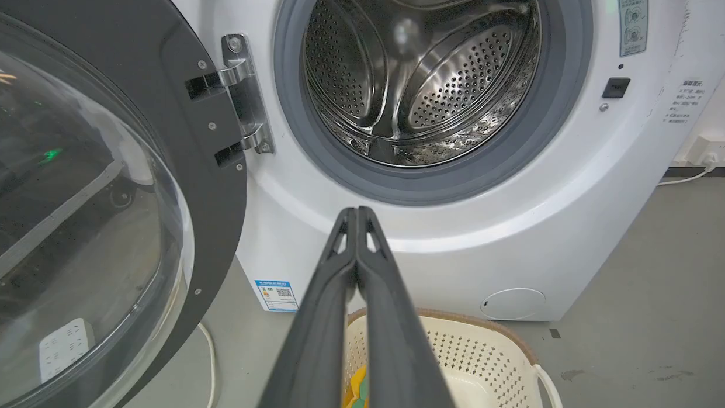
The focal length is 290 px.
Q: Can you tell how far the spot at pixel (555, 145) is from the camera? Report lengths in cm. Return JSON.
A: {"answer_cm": 34.7}
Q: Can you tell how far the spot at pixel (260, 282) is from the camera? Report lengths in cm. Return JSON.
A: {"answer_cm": 55.1}
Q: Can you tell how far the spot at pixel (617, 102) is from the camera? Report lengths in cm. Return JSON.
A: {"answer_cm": 30.5}
